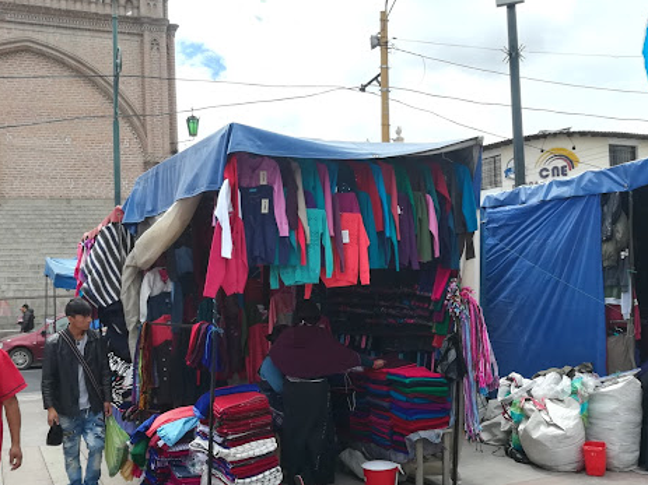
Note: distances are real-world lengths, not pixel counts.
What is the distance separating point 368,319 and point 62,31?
69.6 ft

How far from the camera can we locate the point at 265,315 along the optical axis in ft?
22.9

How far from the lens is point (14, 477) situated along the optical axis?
6.80 meters

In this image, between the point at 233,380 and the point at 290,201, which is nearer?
the point at 290,201

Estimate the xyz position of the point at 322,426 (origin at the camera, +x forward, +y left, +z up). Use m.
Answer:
(5.82, 0.01, -1.60)

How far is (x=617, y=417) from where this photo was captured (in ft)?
21.1

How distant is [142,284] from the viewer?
642 centimetres

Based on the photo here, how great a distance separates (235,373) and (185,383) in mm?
816

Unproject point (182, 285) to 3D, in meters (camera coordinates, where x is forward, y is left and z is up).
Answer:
(6.82, 1.42, -0.44)

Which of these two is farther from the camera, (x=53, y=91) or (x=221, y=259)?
(x=53, y=91)

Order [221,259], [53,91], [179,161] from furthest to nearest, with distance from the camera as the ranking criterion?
[53,91]
[179,161]
[221,259]

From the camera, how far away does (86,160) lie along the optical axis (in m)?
24.3

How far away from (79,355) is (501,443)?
4.74m

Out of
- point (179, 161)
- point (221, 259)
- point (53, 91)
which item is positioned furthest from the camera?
point (53, 91)

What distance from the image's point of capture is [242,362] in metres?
6.96

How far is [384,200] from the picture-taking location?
227 inches

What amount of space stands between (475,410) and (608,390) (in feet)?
4.27

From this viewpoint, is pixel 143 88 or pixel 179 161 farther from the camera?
pixel 143 88

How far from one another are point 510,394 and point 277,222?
359cm

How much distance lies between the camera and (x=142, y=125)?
81.7ft

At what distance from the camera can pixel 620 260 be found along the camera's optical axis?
7576 mm

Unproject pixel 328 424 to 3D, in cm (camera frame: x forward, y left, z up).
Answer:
(596, -4, -162)

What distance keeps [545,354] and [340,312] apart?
275cm
